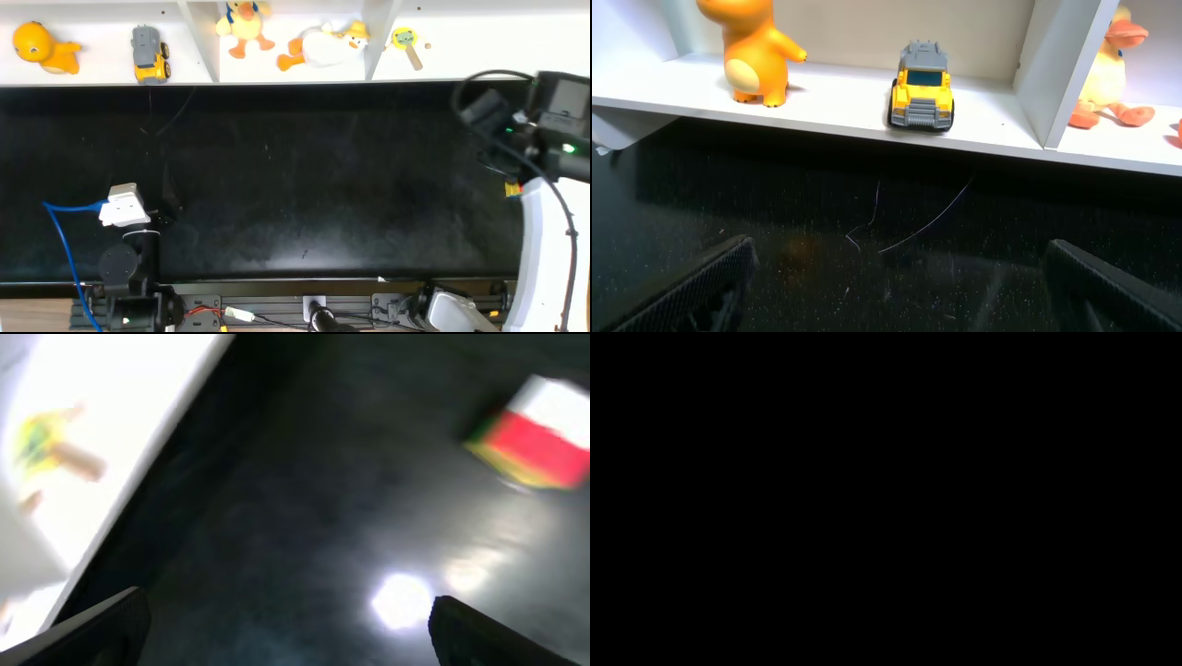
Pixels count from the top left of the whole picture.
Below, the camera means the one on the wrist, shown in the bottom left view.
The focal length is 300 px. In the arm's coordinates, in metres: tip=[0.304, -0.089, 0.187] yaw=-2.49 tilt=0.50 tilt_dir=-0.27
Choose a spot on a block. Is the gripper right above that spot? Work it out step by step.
Block: pixel (540, 439)
Spot straight below the gripper: (359, 518)
Error right in the image ≈ 0.114 m
Error up in the image ≈ 0.065 m
Image right, in the arm's axes = (cos(yaw), sin(yaw)) = (cos(-2.49), sin(-2.49)) = (-0.795, -0.606)
Image up, in the arm's axes = (-sin(yaw), cos(yaw)) = (0.606, -0.795)
Move = error right · image right + error up · image up = 0.114 · (-0.795, -0.606) + 0.065 · (0.606, -0.795) = (-0.051, -0.121) m
Target = tip + move = (0.304, -0.089) + (-0.051, -0.121) = (0.253, -0.210) m
Distance to move = √((-0.051)² + (-0.121)²) = 0.131 m
Lined up (within 0.02 m)? 0.131 ≥ 0.02, so no
